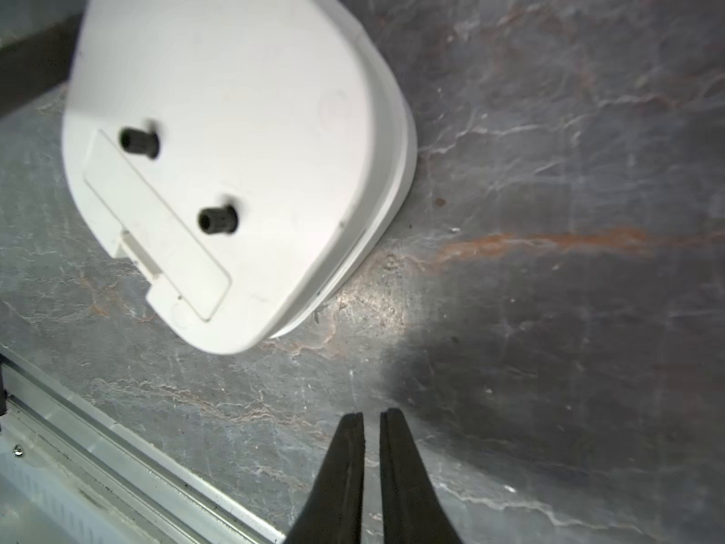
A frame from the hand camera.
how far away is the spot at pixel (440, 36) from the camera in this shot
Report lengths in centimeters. 8.6 centimeters or so.
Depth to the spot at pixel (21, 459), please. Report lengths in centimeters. Looks like 25.1 centimeters.
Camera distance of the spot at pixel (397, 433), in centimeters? Approximately 8.6 centimeters.
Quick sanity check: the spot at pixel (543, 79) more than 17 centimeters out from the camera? No.
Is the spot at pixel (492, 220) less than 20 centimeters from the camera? Yes.
